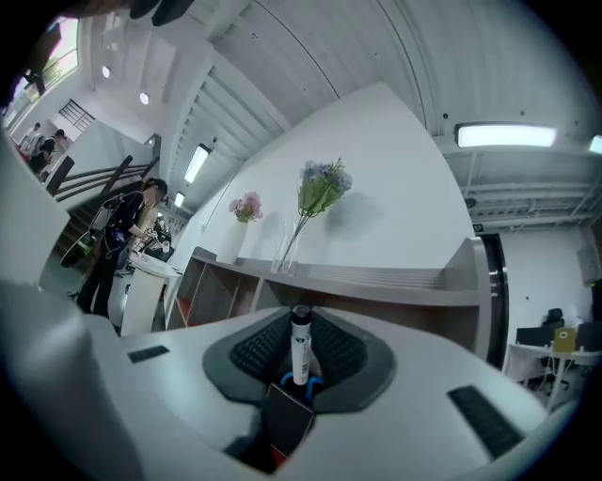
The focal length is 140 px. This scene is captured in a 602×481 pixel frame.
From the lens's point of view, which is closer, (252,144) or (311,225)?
(311,225)

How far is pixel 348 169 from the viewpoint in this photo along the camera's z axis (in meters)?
0.410

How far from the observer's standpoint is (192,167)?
176.8 cm

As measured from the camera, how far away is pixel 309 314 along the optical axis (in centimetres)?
10.1

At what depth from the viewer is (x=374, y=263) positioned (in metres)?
0.236

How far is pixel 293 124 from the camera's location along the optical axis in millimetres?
1250

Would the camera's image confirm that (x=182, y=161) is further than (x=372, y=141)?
Yes

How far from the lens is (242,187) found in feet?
3.829

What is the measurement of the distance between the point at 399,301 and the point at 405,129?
1.773 ft

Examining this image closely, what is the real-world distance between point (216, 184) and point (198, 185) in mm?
586

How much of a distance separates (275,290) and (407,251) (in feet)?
0.774

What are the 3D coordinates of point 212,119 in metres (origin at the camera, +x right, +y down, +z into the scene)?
(-1.175, -1.596, 1.366)

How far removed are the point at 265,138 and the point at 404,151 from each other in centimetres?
181.8

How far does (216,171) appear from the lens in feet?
7.387

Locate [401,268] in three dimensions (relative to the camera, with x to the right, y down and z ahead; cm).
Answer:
(16.0, 4.6, 19.7)

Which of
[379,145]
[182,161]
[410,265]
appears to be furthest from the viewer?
[182,161]

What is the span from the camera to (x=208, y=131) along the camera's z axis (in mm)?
1537

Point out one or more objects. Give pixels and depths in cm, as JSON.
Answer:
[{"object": "black cap", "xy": [301, 312], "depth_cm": 10.2}]
